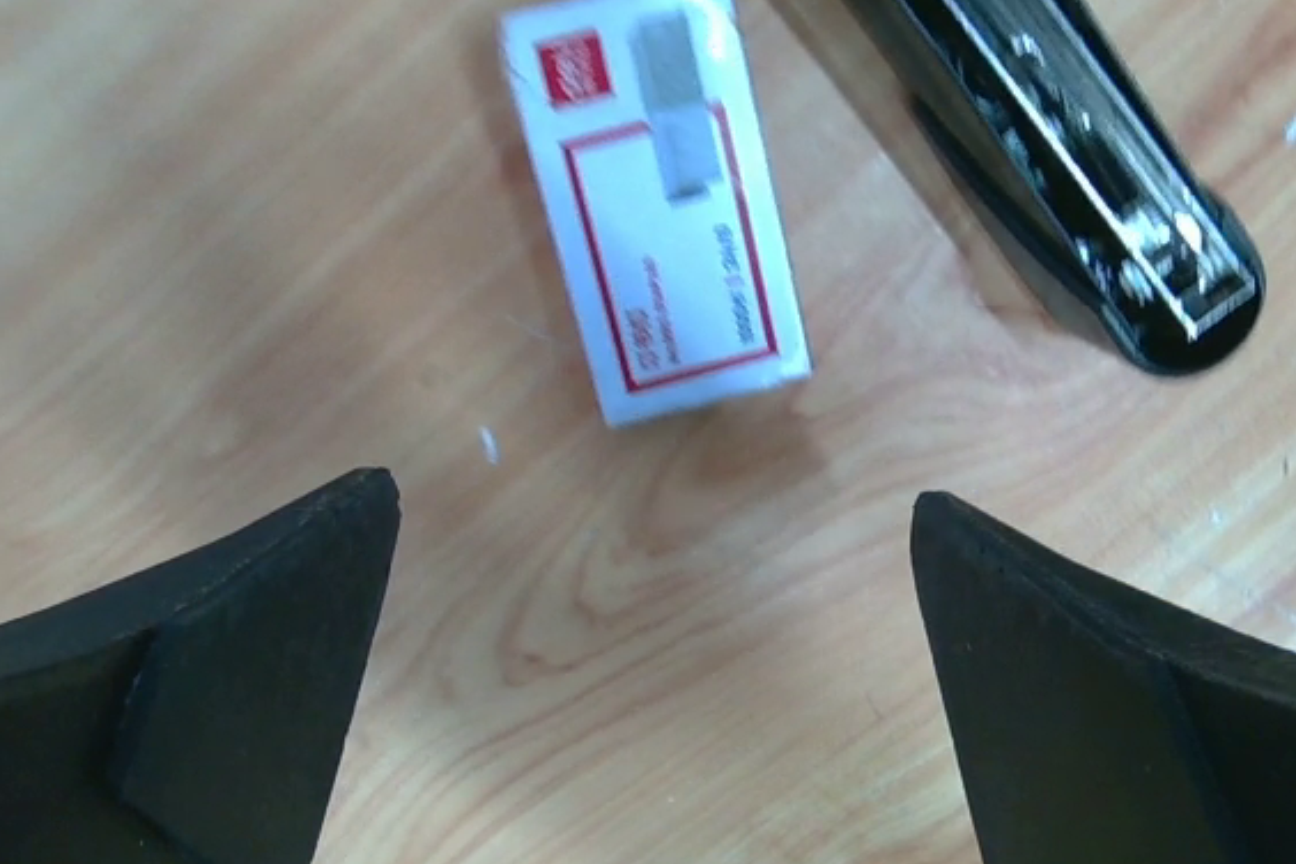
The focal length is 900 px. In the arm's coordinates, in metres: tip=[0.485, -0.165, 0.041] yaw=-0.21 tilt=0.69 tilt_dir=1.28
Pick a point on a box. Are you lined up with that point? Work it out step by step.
Box: pixel (630, 81)
Spot straight below the gripper: (642, 462)
Offset right in the picture: about -0.003 m
Offset up in the picture: about 0.068 m
Picture right, in the arm's axes = (cos(yaw), sin(yaw)) = (cos(-0.21), sin(-0.21)) = (0.978, -0.208)
Picture up, in the arm's axes = (-sin(yaw), cos(yaw)) = (0.208, 0.978)
Move = offset right * picture right + offset up * picture up = -0.003 * (0.978, -0.208) + 0.068 * (0.208, 0.978) = (0.011, 0.067) m
Target = tip + move = (0.485, -0.165) + (0.011, 0.067) = (0.496, -0.098) m
Distance to move = sqrt(0.011^2 + 0.067^2) = 0.068 m
Lined up (within 0.02 m)? 0.068 >= 0.02, so no
